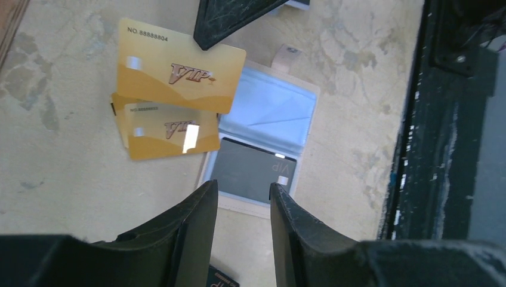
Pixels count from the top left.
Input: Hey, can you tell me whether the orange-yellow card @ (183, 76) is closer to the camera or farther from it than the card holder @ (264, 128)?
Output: Closer.
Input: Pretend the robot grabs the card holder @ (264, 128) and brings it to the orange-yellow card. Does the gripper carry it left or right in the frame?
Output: Left.
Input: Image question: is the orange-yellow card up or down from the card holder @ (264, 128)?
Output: Up.
